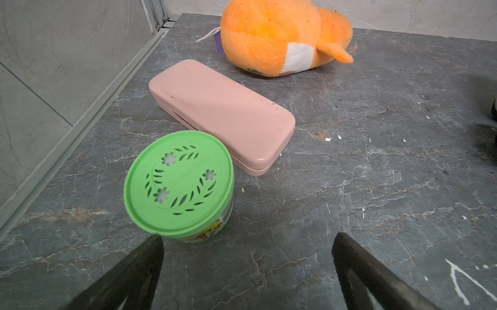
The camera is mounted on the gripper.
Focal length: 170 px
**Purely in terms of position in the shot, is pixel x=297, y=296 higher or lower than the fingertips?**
Lower

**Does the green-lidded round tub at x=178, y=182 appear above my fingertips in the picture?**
Yes

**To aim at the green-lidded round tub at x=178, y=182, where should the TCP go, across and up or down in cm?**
Left 4.4 cm, up 2.0 cm

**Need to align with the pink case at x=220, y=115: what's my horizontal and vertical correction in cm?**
Left 2.7 cm, up 3.8 cm

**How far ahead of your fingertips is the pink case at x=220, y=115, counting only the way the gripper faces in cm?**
10.4 cm

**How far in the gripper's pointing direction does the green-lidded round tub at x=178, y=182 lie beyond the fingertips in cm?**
2.7 cm

